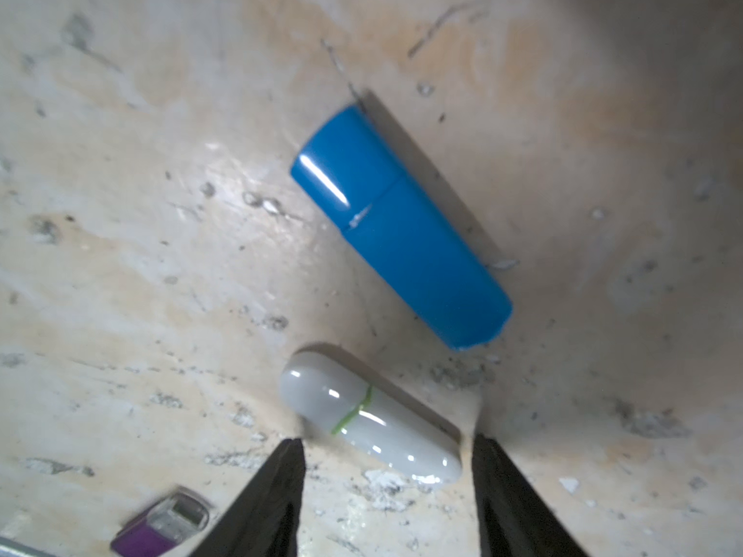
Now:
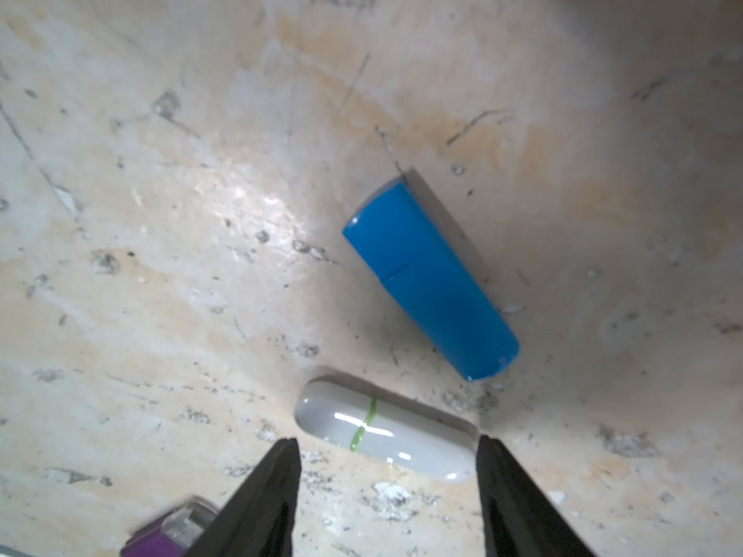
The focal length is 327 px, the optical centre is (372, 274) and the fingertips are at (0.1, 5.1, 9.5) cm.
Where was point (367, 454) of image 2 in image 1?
[354, 439]
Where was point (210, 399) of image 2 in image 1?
[178, 382]
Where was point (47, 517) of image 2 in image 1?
[38, 508]
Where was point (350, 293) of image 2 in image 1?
[314, 252]
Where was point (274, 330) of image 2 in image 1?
[235, 301]
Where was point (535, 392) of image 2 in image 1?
[537, 364]
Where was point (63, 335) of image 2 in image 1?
[17, 316]
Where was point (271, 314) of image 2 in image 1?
[229, 282]
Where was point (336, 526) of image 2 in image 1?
[329, 517]
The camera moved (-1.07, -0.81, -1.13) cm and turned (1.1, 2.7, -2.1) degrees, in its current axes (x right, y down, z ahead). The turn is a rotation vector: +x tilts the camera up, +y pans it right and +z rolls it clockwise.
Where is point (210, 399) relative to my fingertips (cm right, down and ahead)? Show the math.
In image 1: (178, 382)
Lens distortion: small
Corrected for the turn = (178, 382) rotated by (-1.1, -2.7, 2.1) degrees = (151, 385)
Shift in x = 151 − 210 = -59 px
Pixels from centre = 151 − 372 = -221 px
Depth = (focal length × move right − pixels from centre × move ahead) / shift = (327 × (-1.07) − (-221) × (-1.13)) / (-59) = (-349.89 − 249.73) / (-59) = -599.62 / (-59) = 10.2 cm
Right of the camera ≈ -5.1 cm
Down from the camera ≈ 3.7 cm
From the fingertips = (right, down, depth) − fingertips = (-5.1, 3.7, 10.2) − (0.1, 5.1, 9.5) = (-5.2, -1.4, 0.7) cm
Between the fingers? no
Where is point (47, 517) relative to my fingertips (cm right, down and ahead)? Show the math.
In image 1: (38, 508)
Lens distortion: small
Corrected for the turn = (38, 508) rotated by (-1.1, -2.7, 2.1) degrees = (-10, 517)
Shift in x = -10 − 47 = -57 px
Pixels from centre = -10 − 372 = -382 px
Depth = (focal length × move right − pixels from centre × move ahead) / shift = (327 × (-1.07) − (-382) × (-1.13)) / (-57) = (-349.89 − 431.66) / (-57) = -781.55 / (-57) = 13.7 cm
Right of the camera ≈ -13.7 cm
Down from the camera ≈ 9.5 cm
From the fingertips = (right, down, depth) − fingertips = (-13.7, 9.5, 13.7) − (0.1, 5.1, 9.5) = (-13.8, 4.4, 4.2) cm
Between the fingers? no
